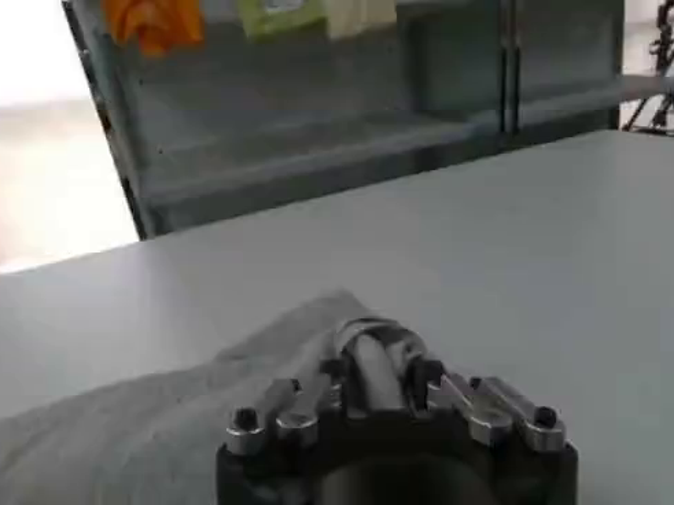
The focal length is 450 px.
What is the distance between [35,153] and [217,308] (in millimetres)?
1424

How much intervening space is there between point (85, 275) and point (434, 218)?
1.242ft

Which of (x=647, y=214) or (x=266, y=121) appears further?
(x=266, y=121)

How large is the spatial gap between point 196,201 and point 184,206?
0.042 metres

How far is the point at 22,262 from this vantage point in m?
1.571

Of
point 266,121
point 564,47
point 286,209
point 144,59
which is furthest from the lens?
point 564,47

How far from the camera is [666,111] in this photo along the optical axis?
2094 millimetres

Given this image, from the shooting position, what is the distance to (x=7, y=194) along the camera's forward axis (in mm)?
1485

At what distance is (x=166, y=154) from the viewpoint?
138.1cm

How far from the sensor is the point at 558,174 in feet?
1.939

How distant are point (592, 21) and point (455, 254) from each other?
1870mm

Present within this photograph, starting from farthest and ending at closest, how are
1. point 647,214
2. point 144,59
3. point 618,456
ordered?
point 144,59 > point 647,214 > point 618,456

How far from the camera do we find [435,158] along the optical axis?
61.09 inches

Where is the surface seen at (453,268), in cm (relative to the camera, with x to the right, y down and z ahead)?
(10.2, 1.4, 39.2)

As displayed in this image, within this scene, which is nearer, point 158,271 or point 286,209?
point 158,271

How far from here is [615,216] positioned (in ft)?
1.457

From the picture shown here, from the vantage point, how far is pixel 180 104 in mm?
1355

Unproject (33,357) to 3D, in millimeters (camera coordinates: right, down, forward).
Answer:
(-231, 80, 350)

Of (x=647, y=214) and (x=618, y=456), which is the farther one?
(x=647, y=214)

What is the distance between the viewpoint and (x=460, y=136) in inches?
50.68

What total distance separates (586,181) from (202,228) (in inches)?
18.94

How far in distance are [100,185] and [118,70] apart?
17.13 inches

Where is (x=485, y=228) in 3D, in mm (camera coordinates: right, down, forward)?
(152, -25, 459)
